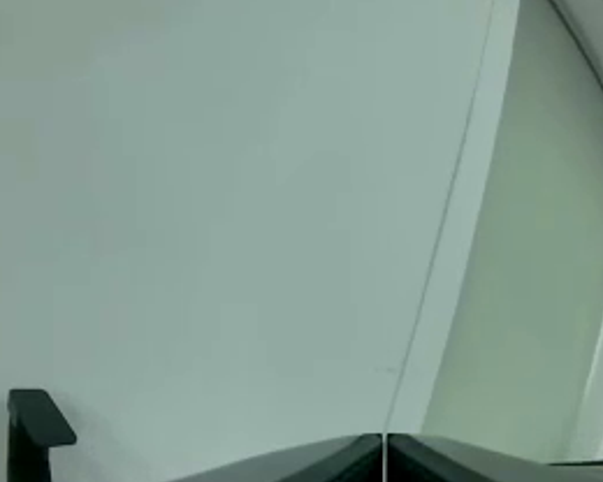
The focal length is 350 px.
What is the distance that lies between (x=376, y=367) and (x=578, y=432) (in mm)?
1819

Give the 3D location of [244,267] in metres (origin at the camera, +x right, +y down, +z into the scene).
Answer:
(-0.072, 0.033, 0.451)

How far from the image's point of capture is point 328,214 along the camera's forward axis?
1.639ft

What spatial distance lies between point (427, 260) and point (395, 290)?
0.09 meters

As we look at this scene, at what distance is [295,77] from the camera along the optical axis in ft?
1.55

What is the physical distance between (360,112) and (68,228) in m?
0.41

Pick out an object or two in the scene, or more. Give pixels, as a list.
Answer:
- black faucet (33, 436)

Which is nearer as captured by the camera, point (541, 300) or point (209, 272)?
point (209, 272)

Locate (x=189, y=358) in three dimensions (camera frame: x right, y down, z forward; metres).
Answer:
(-0.142, 0.141, 0.422)

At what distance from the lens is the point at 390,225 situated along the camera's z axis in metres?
0.55

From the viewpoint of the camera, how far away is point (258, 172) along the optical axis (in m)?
0.46

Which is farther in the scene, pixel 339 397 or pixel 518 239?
pixel 518 239

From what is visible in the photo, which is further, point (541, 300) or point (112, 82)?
point (541, 300)

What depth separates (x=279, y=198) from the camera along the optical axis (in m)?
0.47

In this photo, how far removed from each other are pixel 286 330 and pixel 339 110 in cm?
32.5

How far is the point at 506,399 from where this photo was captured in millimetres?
1021

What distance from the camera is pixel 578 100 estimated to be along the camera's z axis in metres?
1.24

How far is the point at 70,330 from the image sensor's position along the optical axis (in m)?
0.37
